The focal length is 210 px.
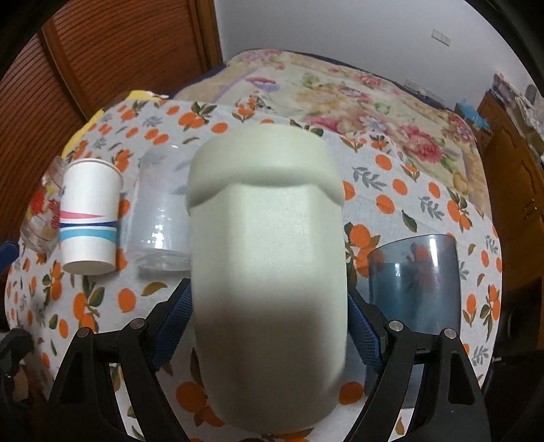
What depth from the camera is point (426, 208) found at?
0.554 ft

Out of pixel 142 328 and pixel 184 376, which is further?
pixel 184 376

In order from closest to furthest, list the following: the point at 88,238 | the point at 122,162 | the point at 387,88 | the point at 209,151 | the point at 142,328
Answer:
the point at 142,328
the point at 209,151
the point at 88,238
the point at 122,162
the point at 387,88

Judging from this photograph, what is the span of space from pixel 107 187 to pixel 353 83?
103.0 cm

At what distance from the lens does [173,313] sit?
80mm

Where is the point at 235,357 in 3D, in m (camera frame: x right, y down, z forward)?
(-0.012, 0.049, 0.066)

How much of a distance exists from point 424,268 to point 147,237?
0.156 meters

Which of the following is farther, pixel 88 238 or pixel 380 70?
pixel 380 70

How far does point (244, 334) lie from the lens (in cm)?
6.7

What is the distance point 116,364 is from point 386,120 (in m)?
0.947

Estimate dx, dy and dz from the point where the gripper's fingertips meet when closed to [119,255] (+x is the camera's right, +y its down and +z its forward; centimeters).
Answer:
(-13.3, -1.0, 2.5)

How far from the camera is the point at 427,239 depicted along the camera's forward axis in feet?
0.295

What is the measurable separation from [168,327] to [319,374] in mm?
65

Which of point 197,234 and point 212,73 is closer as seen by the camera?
point 197,234

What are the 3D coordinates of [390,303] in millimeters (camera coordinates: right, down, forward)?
(70, 44, 98)

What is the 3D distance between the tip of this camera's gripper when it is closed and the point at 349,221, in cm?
8.6

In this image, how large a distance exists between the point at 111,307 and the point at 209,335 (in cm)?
13.0

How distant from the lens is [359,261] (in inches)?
5.92

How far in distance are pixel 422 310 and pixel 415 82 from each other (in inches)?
81.63

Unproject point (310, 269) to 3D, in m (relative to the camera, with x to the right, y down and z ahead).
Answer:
(0.016, 0.016, 0.073)

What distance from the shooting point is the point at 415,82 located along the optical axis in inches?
45.30

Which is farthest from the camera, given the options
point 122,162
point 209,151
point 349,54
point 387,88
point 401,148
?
point 349,54

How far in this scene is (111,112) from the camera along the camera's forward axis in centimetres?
26.2

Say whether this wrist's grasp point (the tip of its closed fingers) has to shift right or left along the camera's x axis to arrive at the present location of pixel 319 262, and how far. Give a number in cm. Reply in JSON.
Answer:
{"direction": "right", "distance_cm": 1.8}

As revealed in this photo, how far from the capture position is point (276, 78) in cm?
73.3

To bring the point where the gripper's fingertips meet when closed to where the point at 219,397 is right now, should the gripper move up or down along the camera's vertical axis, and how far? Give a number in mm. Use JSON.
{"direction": "down", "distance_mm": 39}

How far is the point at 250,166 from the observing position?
79 mm
